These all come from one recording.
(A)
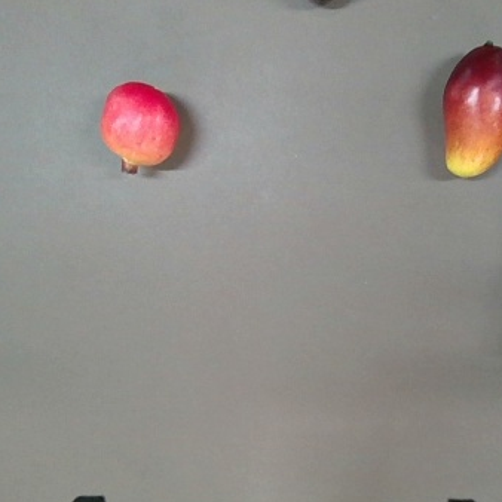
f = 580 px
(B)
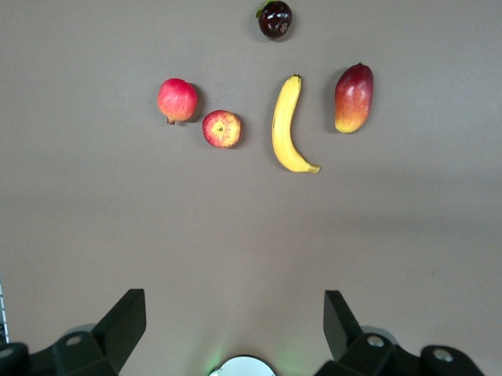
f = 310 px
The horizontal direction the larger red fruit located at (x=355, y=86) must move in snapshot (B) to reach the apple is left.
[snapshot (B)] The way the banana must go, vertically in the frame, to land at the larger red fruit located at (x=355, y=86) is up.
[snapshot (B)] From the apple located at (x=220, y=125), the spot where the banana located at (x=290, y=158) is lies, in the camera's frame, 13.3cm right, 6.0cm down and 2.8cm forward.
